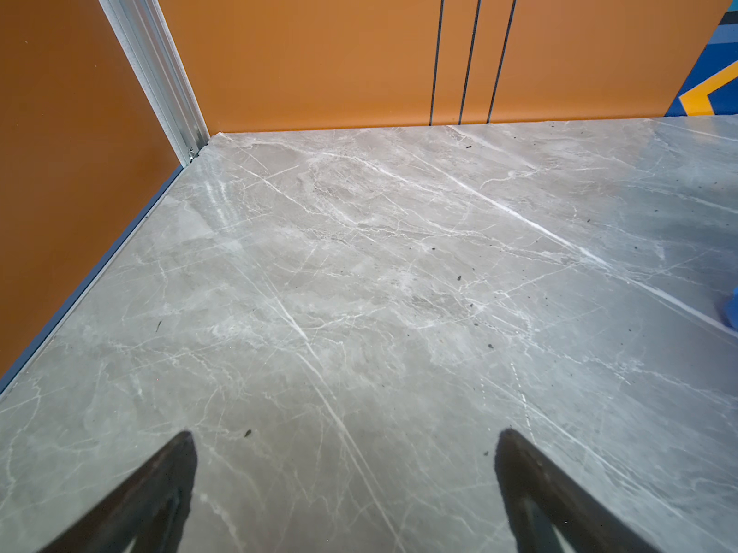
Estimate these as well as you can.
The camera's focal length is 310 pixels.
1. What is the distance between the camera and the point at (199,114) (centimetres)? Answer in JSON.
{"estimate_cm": 42.1}
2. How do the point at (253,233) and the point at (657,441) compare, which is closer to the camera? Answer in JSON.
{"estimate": "point at (657,441)"}
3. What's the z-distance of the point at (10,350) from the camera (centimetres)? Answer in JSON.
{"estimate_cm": 23.9}
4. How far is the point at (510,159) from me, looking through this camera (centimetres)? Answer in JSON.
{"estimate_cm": 32.3}
